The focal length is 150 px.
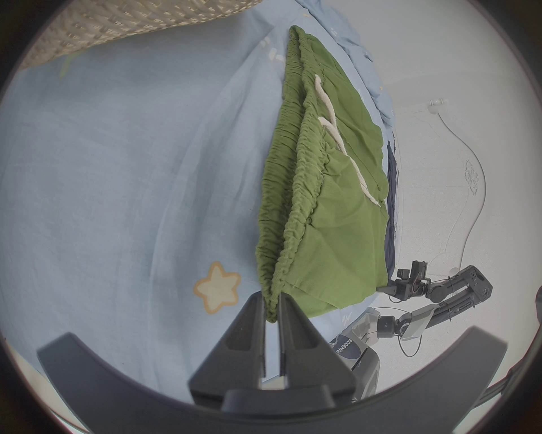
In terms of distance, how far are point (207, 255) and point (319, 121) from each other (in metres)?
0.140

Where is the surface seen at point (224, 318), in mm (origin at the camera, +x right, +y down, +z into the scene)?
(-35, 77, 95)

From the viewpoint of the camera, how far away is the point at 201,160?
0.276 ft

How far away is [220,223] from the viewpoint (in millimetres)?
94

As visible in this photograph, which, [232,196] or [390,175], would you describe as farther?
[390,175]

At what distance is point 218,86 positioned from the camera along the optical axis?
0.276 ft

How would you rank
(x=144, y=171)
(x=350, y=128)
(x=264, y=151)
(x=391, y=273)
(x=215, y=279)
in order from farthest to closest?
(x=391, y=273), (x=350, y=128), (x=264, y=151), (x=215, y=279), (x=144, y=171)

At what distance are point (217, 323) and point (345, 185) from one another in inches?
6.16

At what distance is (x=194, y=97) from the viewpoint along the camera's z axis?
2.96 inches

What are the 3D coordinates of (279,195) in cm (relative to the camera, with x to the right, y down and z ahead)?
(0.7, -1.6, 10.7)

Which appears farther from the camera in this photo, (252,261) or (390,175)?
(390,175)

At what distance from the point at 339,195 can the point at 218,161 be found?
0.101 m

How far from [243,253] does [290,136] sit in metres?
0.102

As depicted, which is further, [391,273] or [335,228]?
[391,273]

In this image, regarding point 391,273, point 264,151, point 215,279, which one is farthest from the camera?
point 391,273

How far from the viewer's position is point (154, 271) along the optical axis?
0.067 m

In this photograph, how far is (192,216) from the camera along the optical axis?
8.2 cm

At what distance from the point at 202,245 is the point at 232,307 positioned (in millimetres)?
54

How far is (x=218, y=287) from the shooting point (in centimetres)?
9.3

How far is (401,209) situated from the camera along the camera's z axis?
758mm

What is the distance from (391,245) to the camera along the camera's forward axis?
52.8cm

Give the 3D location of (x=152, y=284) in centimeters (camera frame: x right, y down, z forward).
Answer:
(-6.8, 3.9, 6.5)

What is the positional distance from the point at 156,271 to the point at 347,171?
0.554 ft
